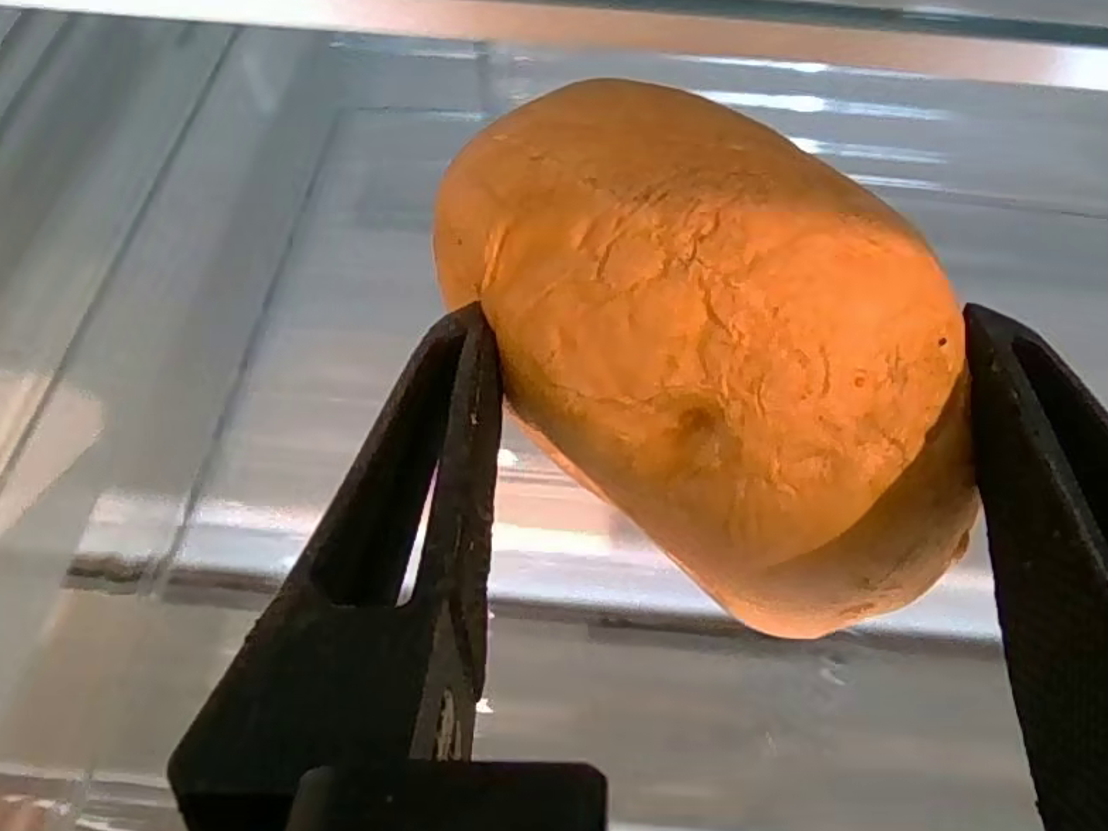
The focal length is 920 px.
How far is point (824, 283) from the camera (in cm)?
10.4
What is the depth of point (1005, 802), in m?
0.259
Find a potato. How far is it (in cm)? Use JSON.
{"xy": [720, 304], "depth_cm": 10.3}
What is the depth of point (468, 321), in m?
0.113
